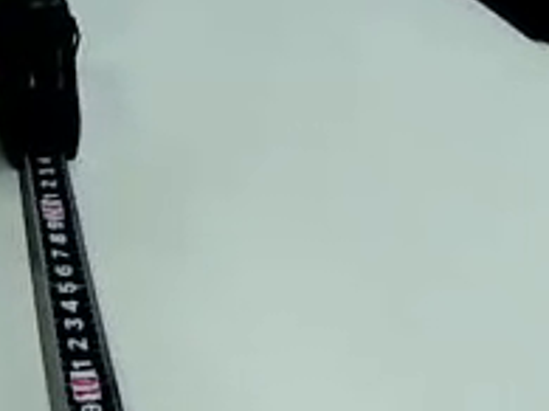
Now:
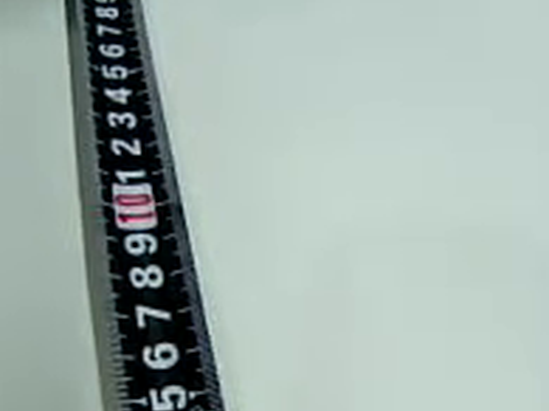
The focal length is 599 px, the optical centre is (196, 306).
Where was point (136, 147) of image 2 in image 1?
[84, 344]
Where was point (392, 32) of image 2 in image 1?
[263, 243]
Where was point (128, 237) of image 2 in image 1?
[82, 406]
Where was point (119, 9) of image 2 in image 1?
[66, 235]
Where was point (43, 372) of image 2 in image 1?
out of view
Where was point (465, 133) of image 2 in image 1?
[313, 317]
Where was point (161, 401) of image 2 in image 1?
out of view
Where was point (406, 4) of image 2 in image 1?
[275, 218]
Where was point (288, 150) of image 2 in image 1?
[186, 339]
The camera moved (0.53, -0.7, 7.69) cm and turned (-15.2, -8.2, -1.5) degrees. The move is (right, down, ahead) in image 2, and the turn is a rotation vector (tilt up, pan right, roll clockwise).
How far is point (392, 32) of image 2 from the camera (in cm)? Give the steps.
Same point in image 1: (263, 243)
Lens distortion: too large to triangulate
Depth ≈ 18.4 cm
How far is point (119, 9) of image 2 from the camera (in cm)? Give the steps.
Same point in image 1: (66, 235)
Lens distortion: too large to triangulate
Depth ≈ 18.3 cm
